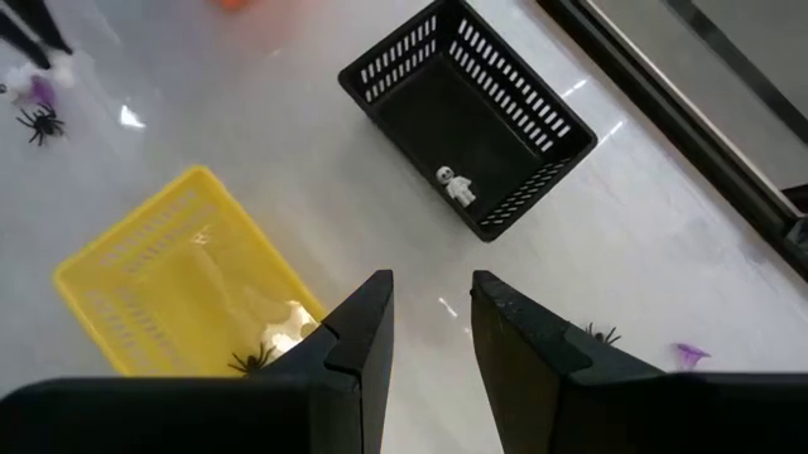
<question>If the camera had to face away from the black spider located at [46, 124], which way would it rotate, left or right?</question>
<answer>right</answer>
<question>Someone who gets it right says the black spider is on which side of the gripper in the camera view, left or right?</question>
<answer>left</answer>
